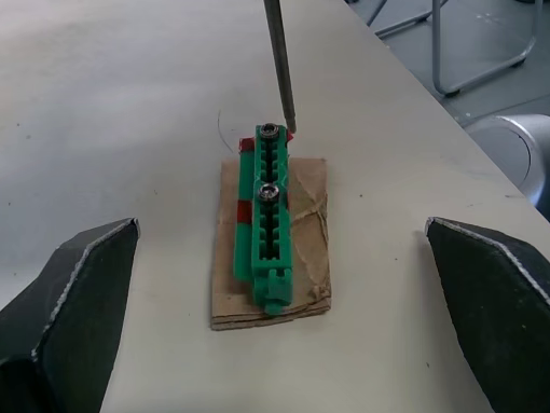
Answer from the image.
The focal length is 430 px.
Now find how far the surface at column 395, row 200 is from the green screw strip at column 266, row 201. A rough figure will do. Write numbers in words.
Thirty-eight millimetres.
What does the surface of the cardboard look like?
It is plain brown with creases and some torn, wrinkled patches on its right side.
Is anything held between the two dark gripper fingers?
No, they're open and empty
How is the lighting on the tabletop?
Soft and fairly bright
the green screw strip at column 266, row 201 further from lens than the surface at column 212, row 121
Answer yes or no.
No.
